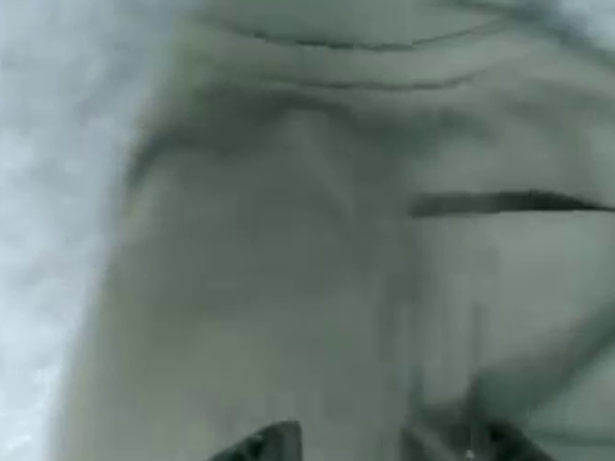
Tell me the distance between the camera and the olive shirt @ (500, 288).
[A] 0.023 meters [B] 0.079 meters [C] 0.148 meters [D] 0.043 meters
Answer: [C]
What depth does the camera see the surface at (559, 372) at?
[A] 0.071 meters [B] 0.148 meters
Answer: [B]
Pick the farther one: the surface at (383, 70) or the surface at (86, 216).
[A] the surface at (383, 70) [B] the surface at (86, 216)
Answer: [B]
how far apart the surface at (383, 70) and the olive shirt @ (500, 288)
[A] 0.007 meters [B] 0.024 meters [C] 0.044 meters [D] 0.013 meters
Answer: [C]
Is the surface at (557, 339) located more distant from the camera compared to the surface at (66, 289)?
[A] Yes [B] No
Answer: [B]
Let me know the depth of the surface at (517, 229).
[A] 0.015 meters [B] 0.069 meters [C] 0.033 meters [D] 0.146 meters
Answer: [D]
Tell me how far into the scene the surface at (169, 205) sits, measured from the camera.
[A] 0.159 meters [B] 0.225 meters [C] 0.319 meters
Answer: [A]
